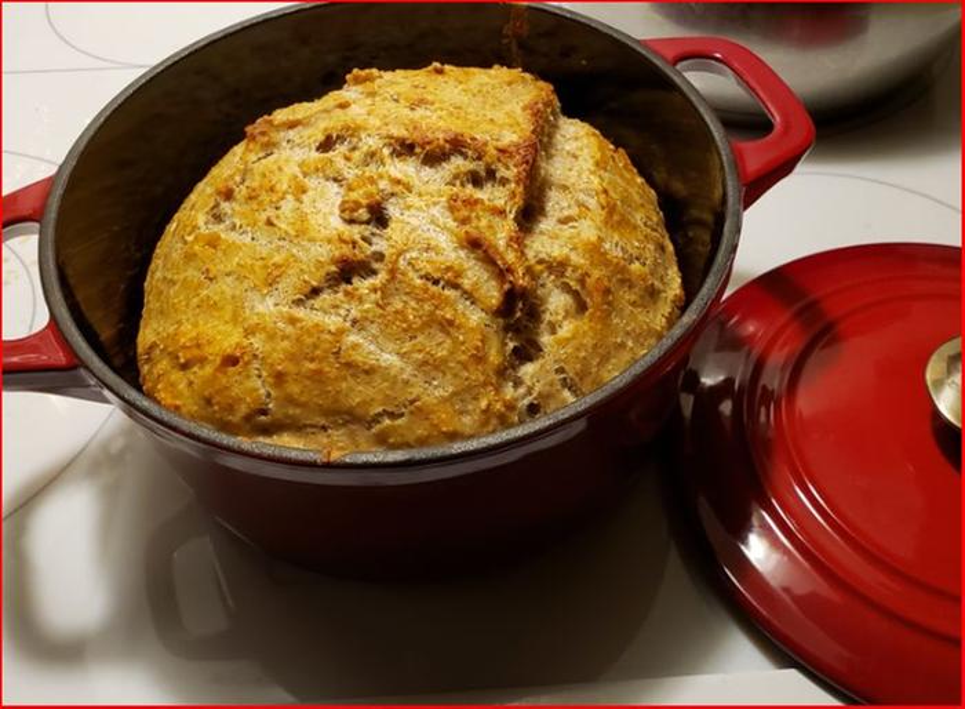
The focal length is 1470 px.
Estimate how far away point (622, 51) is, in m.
0.624
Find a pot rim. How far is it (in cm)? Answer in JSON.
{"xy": [386, 455], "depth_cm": 48.6}
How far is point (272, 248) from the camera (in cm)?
56.4
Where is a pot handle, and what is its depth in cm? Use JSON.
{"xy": [769, 97], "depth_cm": 60.3}
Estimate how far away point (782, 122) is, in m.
0.592
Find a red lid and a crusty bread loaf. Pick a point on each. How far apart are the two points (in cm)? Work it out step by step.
Red lid: at (834, 464), depth ≈ 59.0 cm
Crusty bread loaf: at (407, 268), depth ≈ 54.9 cm
Offset across the image ≈ 18.6 cm
Depth offset = 59.0 - 54.9 = 4.1 cm
Straight-line distance = √(offset across the image² + depth offset²) = √(18.6² + 4.1²) = 19.0 cm
